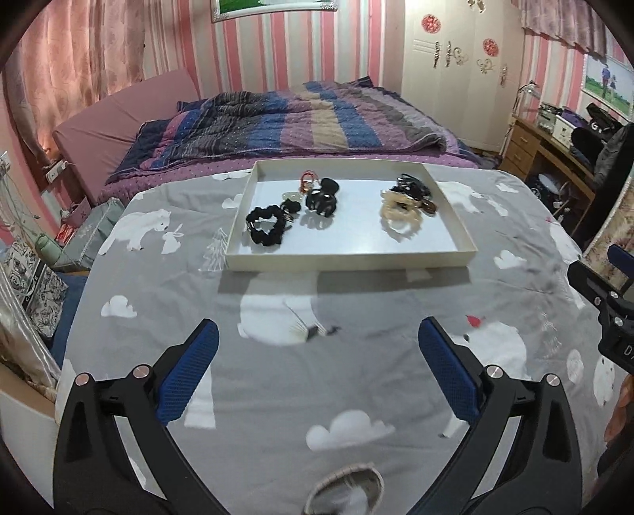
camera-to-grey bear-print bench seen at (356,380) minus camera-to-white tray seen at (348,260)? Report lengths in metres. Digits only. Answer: -0.070
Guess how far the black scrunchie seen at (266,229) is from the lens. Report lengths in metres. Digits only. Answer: 0.357
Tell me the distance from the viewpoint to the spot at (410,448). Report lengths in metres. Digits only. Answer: 0.164
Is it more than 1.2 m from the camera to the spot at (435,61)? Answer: yes
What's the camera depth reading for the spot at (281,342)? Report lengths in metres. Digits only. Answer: 0.244
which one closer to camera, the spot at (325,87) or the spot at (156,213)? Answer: spot at (156,213)
